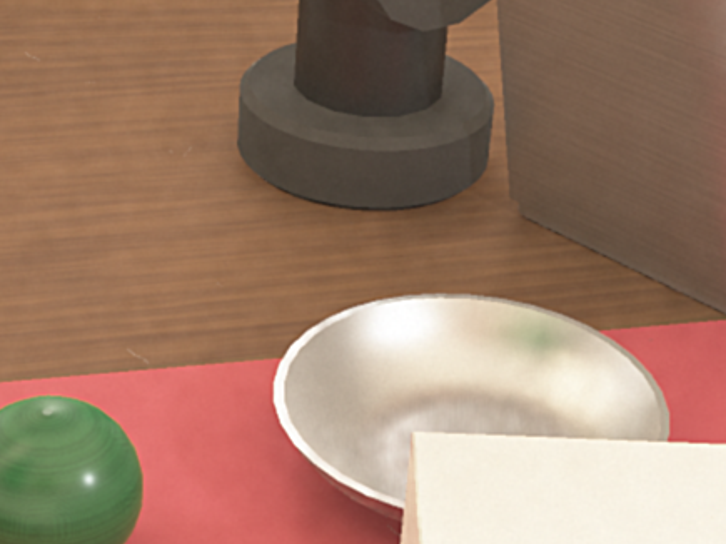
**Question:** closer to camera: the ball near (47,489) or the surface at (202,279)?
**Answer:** ball near (47,489)

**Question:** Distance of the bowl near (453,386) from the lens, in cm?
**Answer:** 67.0

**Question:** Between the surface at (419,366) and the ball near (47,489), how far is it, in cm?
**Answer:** 17.6

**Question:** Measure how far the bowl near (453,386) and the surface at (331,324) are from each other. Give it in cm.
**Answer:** 5.1

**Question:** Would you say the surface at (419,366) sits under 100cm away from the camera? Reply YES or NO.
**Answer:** YES

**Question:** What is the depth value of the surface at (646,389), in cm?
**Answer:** 63.9

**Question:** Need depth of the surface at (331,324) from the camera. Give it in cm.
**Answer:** 65.9

